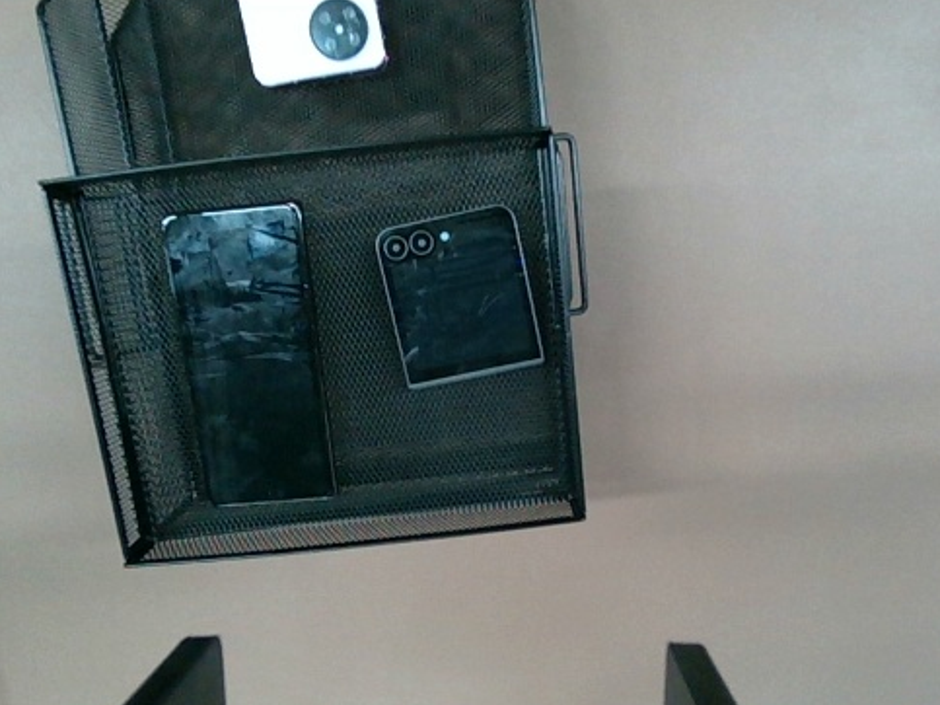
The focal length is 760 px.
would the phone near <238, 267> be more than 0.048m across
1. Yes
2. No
1
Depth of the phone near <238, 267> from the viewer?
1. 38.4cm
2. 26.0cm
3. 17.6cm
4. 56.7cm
1
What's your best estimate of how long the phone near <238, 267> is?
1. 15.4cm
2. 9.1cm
1
